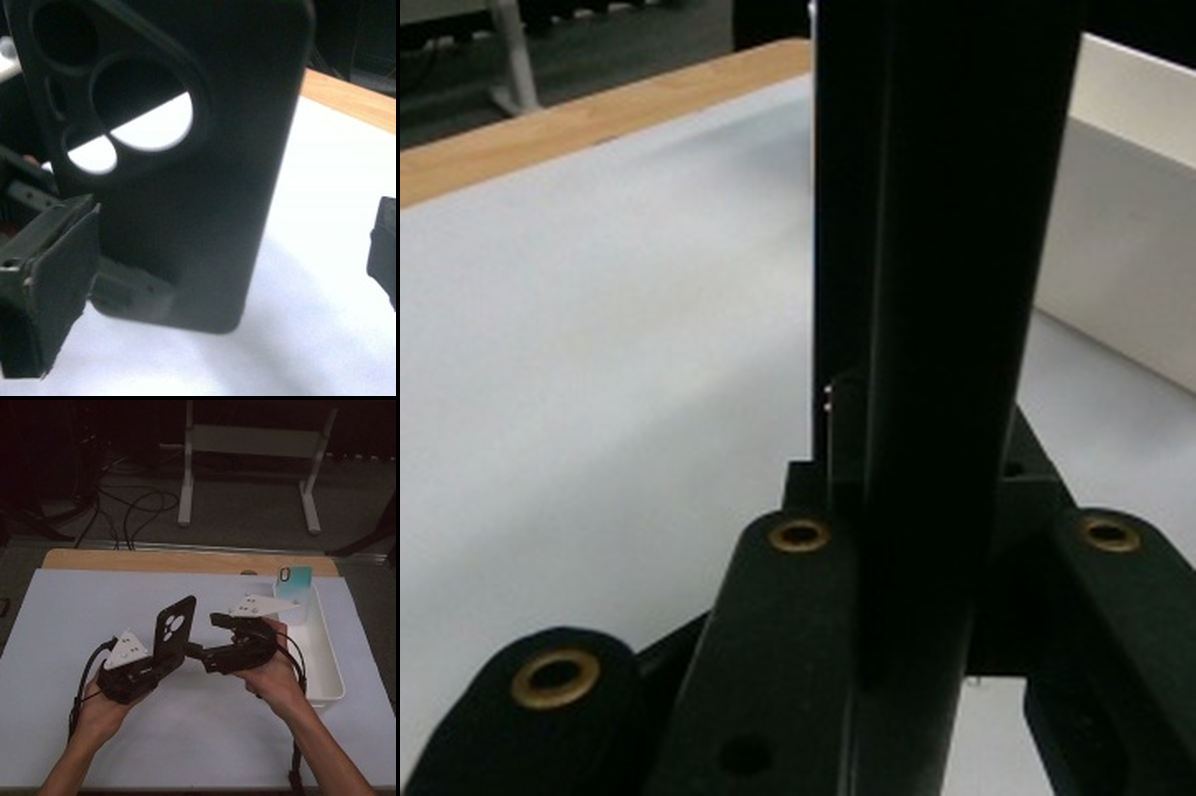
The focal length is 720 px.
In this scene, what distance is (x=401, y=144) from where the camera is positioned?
168.6 centimetres

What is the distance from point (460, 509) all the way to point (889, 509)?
0.219 m

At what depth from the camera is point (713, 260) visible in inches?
14.03

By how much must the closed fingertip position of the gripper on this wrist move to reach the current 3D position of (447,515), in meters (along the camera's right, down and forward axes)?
(-0.133, 0.032, 0.134)

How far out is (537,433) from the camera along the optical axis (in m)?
0.274

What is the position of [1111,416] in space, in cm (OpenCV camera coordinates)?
(13.3, 0.8, 29.7)

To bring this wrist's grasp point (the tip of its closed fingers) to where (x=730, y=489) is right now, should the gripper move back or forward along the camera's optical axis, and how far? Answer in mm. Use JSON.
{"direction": "forward", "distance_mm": 147}

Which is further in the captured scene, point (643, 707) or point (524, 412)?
point (524, 412)

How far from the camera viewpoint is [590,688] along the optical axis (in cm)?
5.9

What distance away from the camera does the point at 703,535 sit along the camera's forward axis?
24.5 centimetres

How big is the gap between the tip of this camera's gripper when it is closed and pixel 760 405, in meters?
0.180

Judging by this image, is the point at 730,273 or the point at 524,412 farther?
the point at 730,273

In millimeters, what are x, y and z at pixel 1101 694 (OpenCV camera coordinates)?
(26, 26, 60)

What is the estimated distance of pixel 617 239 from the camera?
0.363m

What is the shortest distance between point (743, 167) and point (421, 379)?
21.8 cm

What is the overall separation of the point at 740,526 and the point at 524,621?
0.072 meters

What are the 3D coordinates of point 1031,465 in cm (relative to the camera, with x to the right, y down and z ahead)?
(2.8, 0.8, 8.6)

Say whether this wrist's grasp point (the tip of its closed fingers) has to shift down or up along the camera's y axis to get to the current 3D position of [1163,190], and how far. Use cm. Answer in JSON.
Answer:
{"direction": "up", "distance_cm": 8.6}

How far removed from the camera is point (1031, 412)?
0.295 meters

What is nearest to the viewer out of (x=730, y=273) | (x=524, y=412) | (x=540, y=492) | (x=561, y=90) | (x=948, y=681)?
(x=948, y=681)

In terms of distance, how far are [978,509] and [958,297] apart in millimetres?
22

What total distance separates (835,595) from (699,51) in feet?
7.950

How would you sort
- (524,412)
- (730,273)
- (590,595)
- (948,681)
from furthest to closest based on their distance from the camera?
(730,273)
(524,412)
(590,595)
(948,681)

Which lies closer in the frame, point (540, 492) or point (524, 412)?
point (540, 492)

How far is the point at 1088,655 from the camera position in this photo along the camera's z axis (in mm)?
63

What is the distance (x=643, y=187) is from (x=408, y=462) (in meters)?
0.205

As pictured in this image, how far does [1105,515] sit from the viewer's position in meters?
0.076
